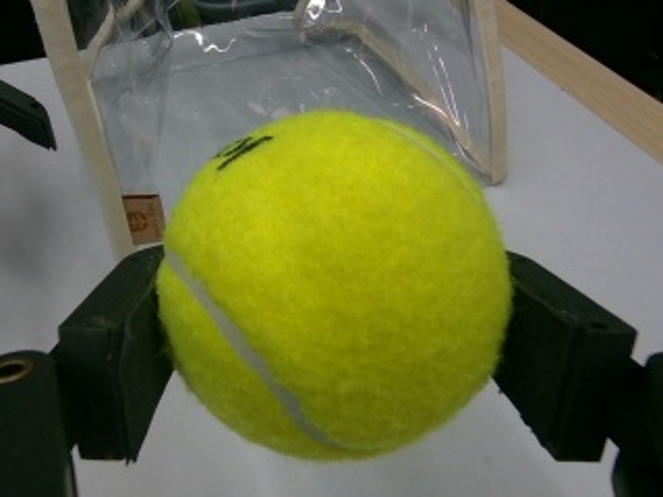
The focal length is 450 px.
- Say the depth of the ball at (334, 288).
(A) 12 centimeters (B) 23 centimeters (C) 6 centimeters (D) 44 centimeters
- (C) 6 centimeters
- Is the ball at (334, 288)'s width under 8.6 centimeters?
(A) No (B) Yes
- (B) Yes
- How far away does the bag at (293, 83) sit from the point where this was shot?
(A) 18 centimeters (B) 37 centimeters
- (B) 37 centimeters
